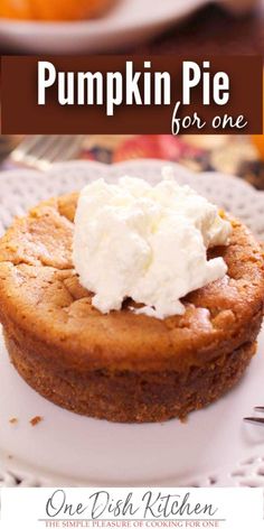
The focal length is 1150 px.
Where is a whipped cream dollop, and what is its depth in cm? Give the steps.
Location: (145, 243)
Endpoints: (74, 239), (226, 243)
Apparent span = √((226 - 74)² + (243 - 239)²) = 152 px
Real span ≈ 6.2 cm
Depth = focal length × real span / apparent span = 1150 × 6.2 / 152 = 46.9 cm
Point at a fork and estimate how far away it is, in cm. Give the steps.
Location: (46, 150)
Endpoints: (9, 157), (82, 142)
Apparent span = √((82 - 9)² + (157 - 142)²) = 75 px
Real span ≈ 4.1 cm
Depth = focal length × real span / apparent span = 1150 × 4.1 / 75 = 62.9 cm
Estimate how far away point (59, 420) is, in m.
0.479
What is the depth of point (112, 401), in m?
0.471
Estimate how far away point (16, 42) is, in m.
0.678
